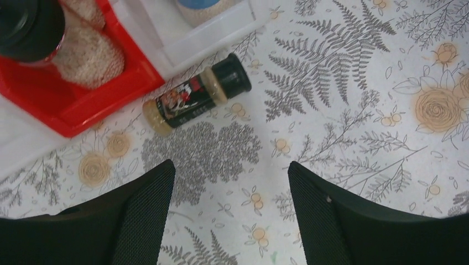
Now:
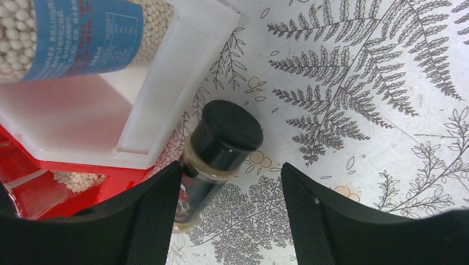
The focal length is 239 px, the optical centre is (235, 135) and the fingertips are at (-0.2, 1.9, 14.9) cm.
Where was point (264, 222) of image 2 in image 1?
[220, 158]
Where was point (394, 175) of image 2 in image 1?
[312, 138]
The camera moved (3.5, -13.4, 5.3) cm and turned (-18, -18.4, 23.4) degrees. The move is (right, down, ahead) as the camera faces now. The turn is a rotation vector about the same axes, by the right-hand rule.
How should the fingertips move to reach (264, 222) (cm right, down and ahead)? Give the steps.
Match in image 1: (220, 158)
Lens distortion: small
With the camera's turn undone = (220, 158) rotated by (18, 18.4, -23.4) degrees = (292, 71)
Parallax in y = 71 - 222 = -151 px
Pixels from centre = 71 - 135 = -64 px
Depth = (focal length · move down - pixels from centre · move ahead) / parallax = (239 · (-13.4) - (-64) · 5.3) / (-151) = (-3202.6 - (-339.2)) / (-151) = -2863.4 / (-151) = 19.0 cm
Right of the camera = (x - centre x) · depth / focal length = (264 - 235) · 19.0 / 239 = 2.3 cm
Down from the camera = (y - centre y) · depth / focal length = (222 - 135) · 19.0 / 239 = 6.9 cm
Offset = (right, down, depth) - fingertips = (2.3, 6.9, 19.0) - (-0.2, 1.9, 14.9) = (2.5, 5.0, 4.1) cm
Between the fingers? no
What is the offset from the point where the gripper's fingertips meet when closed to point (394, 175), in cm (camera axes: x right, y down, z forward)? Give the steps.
Match in image 1: (312, 138)
Lens distortion: small
With the camera's turn undone = (312, 138) rotated by (18, 18.4, -23.4) degrees = (394, -3)
Parallax in y = -3 - 175 = -178 px
Pixels from centre = -3 - 135 = -138 px
Depth = (focal length · move down - pixels from centre · move ahead) / parallax = (239 · (-13.4) - (-138) · 5.3) / (-178) = (-3202.6 - (-731.4)) / (-178) = -2471.2 / (-178) = 13.9 cm
Right of the camera ≈ 9.4 cm
Down from the camera ≈ 2.4 cm
Offset = (right, down, depth) - fingertips = (9.4, 2.4, 13.9) - (-0.2, 1.9, 14.9) = (9.6, 0.5, -1.0) cm
Between the fingers? no
